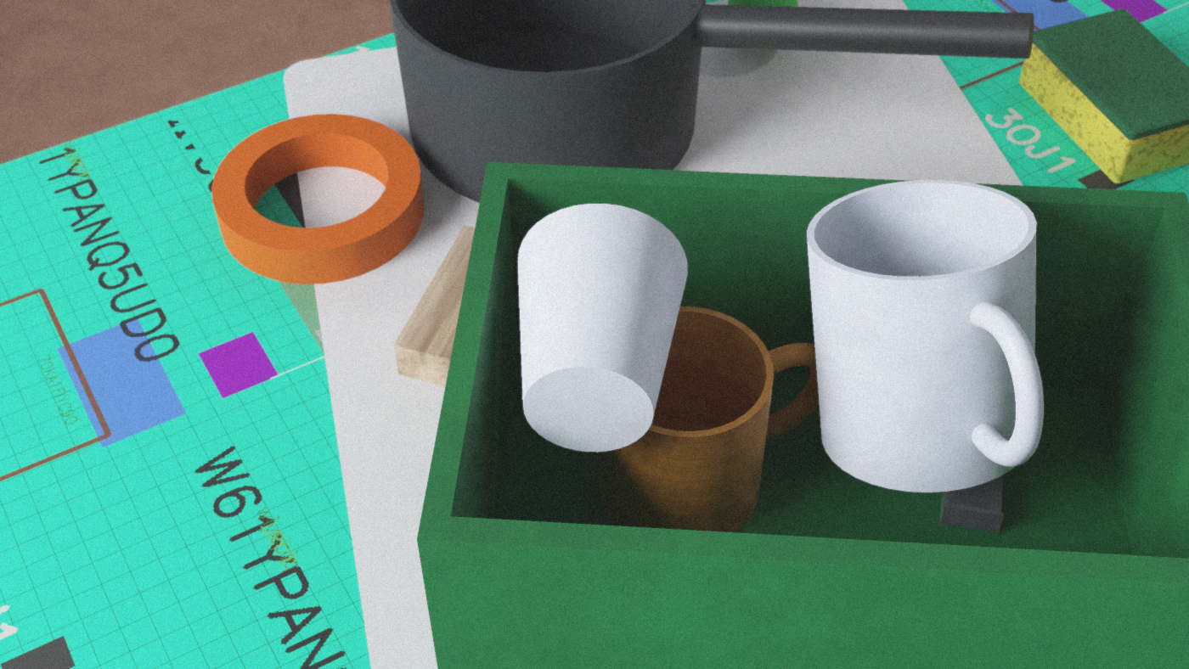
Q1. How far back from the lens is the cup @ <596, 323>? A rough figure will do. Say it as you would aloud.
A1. Five hundred forty-nine millimetres.

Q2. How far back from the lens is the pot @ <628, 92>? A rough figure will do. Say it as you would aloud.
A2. Seven hundred fifty-one millimetres.

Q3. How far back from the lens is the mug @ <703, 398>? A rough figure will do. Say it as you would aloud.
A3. Six hundred seventy-seven millimetres.

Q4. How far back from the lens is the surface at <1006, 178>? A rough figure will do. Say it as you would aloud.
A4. Eight hundred eighteen millimetres.

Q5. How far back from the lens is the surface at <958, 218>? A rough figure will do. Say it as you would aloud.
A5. Six hundred twenty-four millimetres.

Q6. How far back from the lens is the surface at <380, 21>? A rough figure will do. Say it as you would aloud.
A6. Two thousand four hundred seventy-six millimetres.

